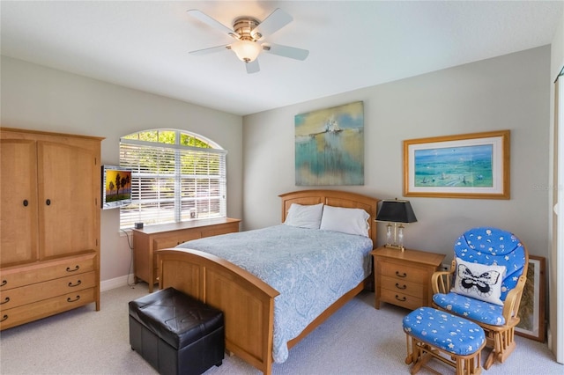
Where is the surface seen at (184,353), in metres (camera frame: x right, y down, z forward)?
(-0.66, 1.13, 1.80)

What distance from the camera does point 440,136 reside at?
3.13 meters

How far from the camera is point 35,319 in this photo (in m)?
2.60

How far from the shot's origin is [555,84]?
2248mm

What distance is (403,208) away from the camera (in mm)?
3068

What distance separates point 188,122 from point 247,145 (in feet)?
4.05

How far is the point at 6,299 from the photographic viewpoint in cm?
241

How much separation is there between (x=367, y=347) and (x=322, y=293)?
1.95ft

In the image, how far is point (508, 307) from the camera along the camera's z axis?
204 cm

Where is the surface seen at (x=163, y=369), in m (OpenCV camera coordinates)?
(-0.85, 1.31, 1.91)

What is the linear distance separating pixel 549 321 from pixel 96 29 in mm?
4732

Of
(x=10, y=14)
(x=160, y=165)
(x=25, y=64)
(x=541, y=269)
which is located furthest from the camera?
(x=160, y=165)

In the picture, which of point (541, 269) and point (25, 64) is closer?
point (541, 269)

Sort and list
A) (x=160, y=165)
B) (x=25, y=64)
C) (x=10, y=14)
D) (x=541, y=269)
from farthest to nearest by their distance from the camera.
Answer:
(x=160, y=165) → (x=25, y=64) → (x=541, y=269) → (x=10, y=14)

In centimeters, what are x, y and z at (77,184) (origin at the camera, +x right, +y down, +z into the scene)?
(-221, -3, 287)

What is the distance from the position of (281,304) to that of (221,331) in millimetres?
560

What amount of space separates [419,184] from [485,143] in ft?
2.53

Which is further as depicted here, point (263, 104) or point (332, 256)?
point (263, 104)

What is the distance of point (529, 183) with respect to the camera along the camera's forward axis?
2.63m

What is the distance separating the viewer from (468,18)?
2131 mm

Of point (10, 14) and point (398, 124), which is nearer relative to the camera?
point (10, 14)

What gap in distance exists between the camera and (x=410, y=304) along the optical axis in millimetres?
2814

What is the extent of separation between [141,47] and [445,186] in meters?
3.58
